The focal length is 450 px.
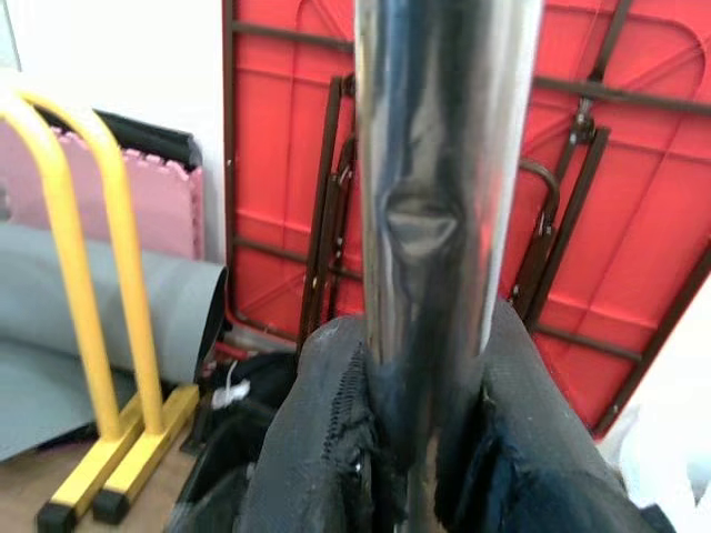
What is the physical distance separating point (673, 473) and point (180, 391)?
1.031m

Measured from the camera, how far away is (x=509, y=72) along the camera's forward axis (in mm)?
68

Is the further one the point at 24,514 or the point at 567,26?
the point at 24,514

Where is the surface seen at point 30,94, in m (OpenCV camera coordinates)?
(-0.472, -0.243, 0.654)

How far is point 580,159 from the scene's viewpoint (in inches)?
27.30

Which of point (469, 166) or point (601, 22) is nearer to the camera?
point (469, 166)

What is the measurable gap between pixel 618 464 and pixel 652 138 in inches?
26.27

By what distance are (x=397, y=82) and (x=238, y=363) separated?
3.806ft

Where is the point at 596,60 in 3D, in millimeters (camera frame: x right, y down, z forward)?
(340, -285, 635)

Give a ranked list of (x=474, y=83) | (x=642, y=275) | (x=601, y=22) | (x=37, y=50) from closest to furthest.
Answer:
(x=474, y=83) → (x=601, y=22) → (x=642, y=275) → (x=37, y=50)

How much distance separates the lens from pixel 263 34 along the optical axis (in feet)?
2.550

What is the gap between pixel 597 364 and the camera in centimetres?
85.3

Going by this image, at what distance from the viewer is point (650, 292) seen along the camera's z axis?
771 millimetres

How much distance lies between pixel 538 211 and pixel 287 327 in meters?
0.604

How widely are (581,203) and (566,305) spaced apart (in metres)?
0.214

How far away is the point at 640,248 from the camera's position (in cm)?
74.1

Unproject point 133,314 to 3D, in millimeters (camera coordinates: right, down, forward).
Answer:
(-403, 96, 819)

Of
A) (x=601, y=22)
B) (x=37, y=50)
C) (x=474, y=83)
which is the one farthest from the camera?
(x=37, y=50)

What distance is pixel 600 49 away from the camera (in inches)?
24.76

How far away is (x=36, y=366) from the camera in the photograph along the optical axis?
922 millimetres

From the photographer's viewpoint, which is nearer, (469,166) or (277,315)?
(469,166)

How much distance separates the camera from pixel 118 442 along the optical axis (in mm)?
955

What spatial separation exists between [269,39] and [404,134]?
812 millimetres
